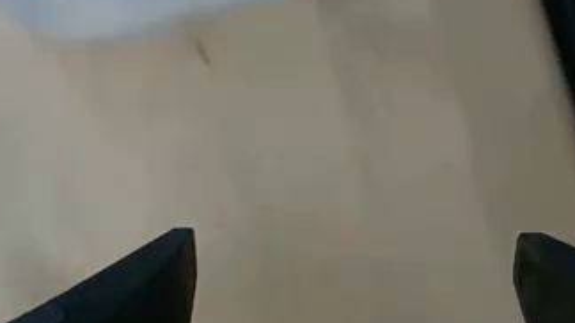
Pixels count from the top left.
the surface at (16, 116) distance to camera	224 mm
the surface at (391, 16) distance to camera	241 mm
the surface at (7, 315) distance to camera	214 mm
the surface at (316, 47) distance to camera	236 mm
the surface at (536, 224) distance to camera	232 mm
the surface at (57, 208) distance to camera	220 mm
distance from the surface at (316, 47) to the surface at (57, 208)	121 mm
